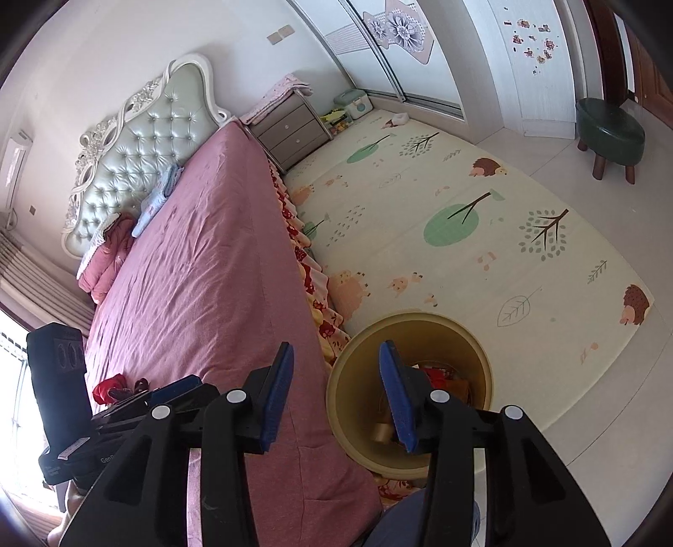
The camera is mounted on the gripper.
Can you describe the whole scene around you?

I'm in a bedroom, with my black and blue gripper jaws reaching in from the bottom of the view. On the left is a bed with a pink cover and a tufted, ornate headboard, and a round tan bin with some items inside stands beside it. A pale play mat printed with trees and hedgehogs covers much of the tiled floor, and there's a grey nightstand by the bed and a dark green stool on the right.

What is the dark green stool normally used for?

It's normally used for sitting on.

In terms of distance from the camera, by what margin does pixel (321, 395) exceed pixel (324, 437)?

7.1 centimetres

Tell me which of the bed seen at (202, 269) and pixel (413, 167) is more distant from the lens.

Pixel (413, 167)

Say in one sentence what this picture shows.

It shows a bedroom seen from behind a gripper, with a pink-covered bed, a round tan bin and a patterned mat on the floor.

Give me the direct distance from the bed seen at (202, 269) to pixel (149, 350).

19.1 centimetres

